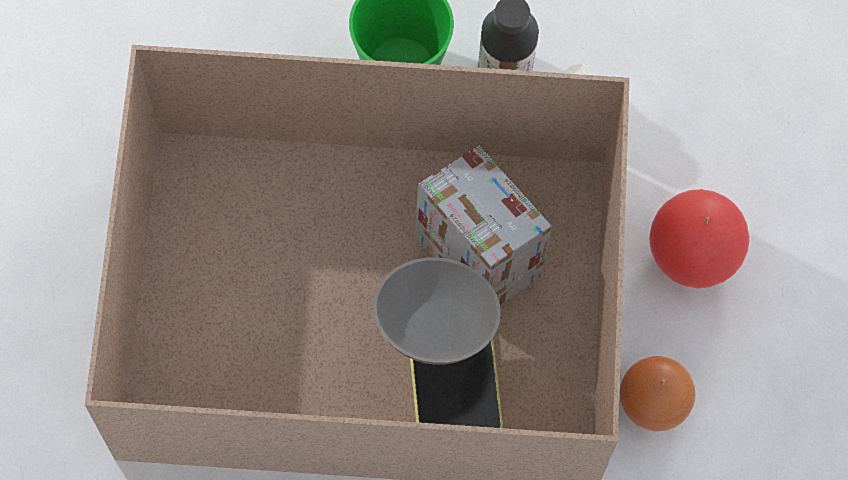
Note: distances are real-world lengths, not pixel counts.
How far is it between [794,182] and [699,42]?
15.6cm

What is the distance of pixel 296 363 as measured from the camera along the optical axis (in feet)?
5.427

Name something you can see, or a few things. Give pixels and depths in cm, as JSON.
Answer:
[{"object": "bowl", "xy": [436, 310], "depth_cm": 161.0}, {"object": "cup", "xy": [401, 30], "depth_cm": 175.0}]

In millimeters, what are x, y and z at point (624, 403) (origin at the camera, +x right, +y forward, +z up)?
(165, 1613, -135)

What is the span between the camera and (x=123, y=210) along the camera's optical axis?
1560 millimetres

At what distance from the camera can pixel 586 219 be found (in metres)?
1.704

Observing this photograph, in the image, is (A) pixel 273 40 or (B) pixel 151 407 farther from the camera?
(A) pixel 273 40

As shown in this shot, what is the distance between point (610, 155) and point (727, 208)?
0.107m

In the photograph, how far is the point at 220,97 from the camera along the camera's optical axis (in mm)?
1647

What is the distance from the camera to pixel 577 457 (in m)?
1.516

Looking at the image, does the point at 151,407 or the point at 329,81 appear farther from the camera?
the point at 329,81

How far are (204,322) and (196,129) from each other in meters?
0.174

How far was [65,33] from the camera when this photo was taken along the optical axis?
176.2cm

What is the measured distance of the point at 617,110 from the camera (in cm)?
161.4

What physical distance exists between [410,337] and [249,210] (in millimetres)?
207

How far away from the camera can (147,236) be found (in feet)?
5.551

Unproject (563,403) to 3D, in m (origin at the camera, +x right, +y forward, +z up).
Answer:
(0.117, 1.646, -0.137)

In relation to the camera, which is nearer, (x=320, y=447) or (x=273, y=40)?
(x=320, y=447)
